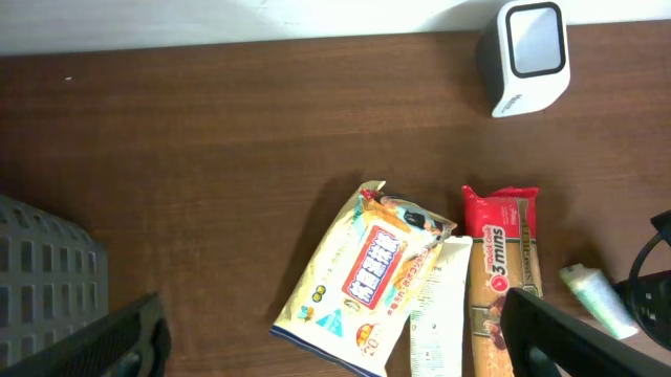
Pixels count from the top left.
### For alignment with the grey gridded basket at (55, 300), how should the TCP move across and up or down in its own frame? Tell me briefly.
It's 0.247 meters left and 0.145 meters down.

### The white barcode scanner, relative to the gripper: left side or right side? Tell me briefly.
Easy: right.

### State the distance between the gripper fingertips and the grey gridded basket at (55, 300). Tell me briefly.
That's about 0.324 meters.

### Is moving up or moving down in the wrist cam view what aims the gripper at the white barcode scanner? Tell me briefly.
The gripper should go up.

